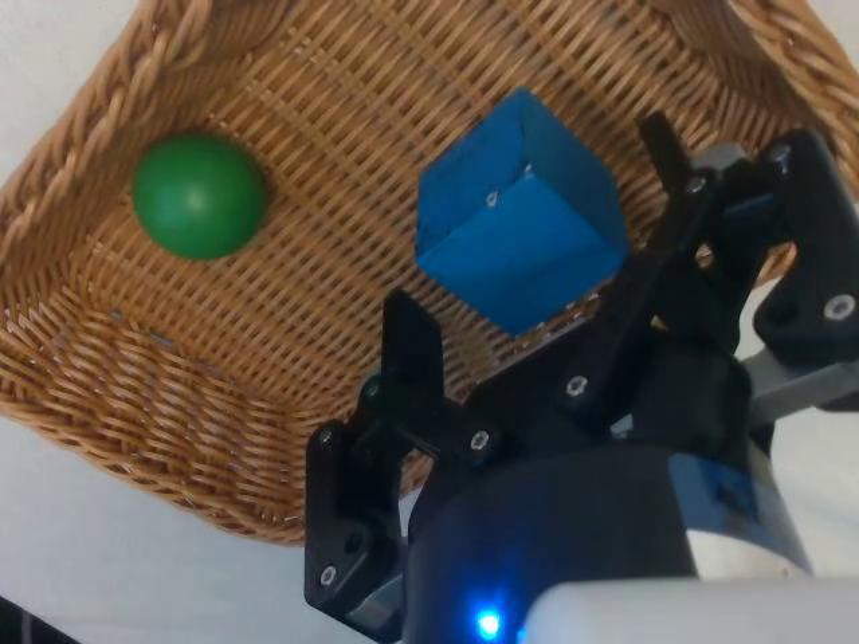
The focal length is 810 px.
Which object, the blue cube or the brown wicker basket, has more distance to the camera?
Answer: brown wicker basket
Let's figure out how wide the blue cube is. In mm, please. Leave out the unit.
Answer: 68
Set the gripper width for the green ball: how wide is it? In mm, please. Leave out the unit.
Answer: 43
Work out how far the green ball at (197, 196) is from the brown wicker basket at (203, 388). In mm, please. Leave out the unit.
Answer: 125
